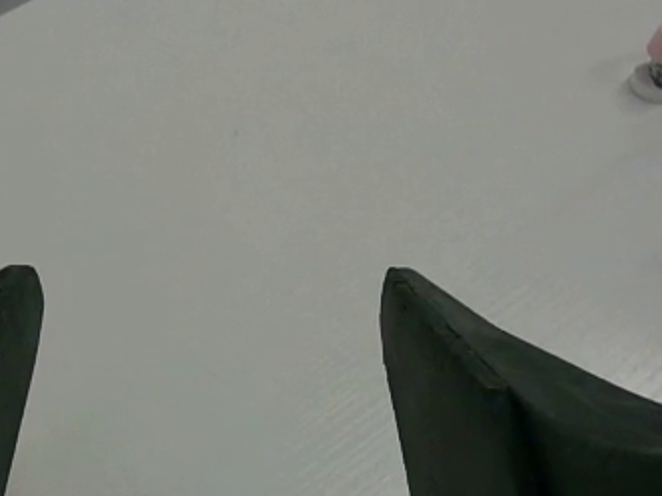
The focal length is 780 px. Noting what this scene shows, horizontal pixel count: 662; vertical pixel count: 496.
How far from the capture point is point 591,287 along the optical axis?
380 mm

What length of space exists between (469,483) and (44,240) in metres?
0.34

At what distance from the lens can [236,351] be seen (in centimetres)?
36.0

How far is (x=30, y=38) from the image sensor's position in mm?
465

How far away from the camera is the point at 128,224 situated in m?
0.40

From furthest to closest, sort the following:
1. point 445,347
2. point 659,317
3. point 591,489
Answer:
point 659,317, point 445,347, point 591,489

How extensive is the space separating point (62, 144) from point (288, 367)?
184 millimetres

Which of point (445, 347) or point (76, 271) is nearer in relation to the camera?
point (445, 347)

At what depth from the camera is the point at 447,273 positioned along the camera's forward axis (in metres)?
0.38

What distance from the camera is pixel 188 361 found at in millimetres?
357

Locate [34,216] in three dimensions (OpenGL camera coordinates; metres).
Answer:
(-0.156, 0.017, -0.397)

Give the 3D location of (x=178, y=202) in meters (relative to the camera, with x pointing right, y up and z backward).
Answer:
(-0.080, 0.024, -0.403)

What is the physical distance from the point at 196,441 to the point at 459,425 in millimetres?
257

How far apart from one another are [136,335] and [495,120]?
0.22 meters

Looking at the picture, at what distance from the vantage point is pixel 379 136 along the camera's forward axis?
42.8 cm

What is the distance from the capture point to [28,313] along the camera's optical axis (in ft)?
0.46

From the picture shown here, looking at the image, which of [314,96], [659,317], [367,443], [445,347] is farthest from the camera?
[314,96]

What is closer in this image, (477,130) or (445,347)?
(445,347)

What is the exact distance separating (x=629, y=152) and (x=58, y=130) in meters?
0.31

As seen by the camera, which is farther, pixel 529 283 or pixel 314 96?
pixel 314 96

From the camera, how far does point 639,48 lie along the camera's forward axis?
1.520 feet

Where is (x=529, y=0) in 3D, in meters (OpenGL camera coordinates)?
(0.121, 0.152, -0.485)

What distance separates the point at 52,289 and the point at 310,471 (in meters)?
0.15
